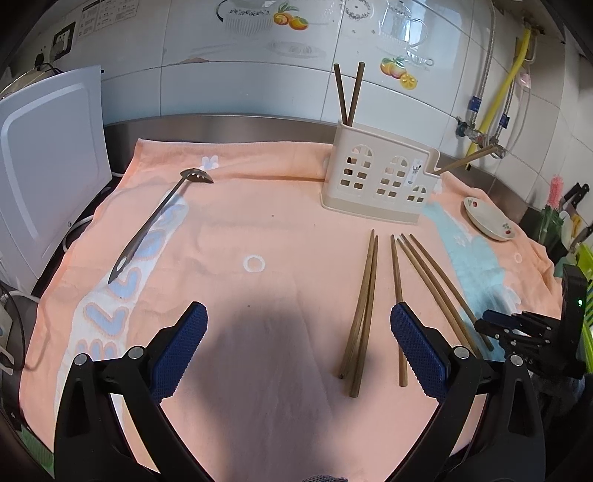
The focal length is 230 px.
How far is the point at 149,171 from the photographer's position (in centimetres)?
36.9

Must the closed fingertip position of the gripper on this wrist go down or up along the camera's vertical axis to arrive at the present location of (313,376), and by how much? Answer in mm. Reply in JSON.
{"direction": "down", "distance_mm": 84}

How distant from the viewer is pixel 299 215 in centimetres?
35.0

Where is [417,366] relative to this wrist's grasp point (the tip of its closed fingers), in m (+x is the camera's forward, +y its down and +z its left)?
(-0.056, 0.018, -0.049)

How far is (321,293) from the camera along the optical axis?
246 mm

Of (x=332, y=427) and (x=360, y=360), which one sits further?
(x=360, y=360)

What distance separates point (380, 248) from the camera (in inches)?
12.69

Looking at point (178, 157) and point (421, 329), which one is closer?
point (421, 329)

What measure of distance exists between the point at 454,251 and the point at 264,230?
13.52 inches

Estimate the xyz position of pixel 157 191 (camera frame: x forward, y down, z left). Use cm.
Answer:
(30.5, -7.6, 22.2)

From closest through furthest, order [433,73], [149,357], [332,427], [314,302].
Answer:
1. [149,357]
2. [332,427]
3. [314,302]
4. [433,73]

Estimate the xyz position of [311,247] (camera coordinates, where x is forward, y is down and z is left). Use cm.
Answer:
(30.1, 1.0, -1.7)

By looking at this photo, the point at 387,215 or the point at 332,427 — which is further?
the point at 387,215

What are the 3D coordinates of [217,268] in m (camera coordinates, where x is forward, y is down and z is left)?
(0.245, 0.033, 0.092)

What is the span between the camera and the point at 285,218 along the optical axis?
1.106ft

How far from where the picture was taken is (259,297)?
22.8 centimetres

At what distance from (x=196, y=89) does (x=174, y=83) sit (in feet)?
0.166

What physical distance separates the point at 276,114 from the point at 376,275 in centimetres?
34.7

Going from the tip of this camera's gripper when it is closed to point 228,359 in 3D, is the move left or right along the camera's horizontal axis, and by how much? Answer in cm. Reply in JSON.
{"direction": "left", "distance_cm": 6.0}

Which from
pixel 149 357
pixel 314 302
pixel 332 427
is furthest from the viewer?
pixel 314 302

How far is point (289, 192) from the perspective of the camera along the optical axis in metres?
0.398

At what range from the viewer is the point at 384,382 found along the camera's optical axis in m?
0.173

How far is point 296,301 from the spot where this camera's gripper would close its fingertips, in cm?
10.6

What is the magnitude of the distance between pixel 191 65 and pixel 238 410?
20.12 inches

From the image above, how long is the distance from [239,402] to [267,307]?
99 mm

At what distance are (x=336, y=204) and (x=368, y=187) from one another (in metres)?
0.062

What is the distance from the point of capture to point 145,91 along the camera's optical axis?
30.4 cm
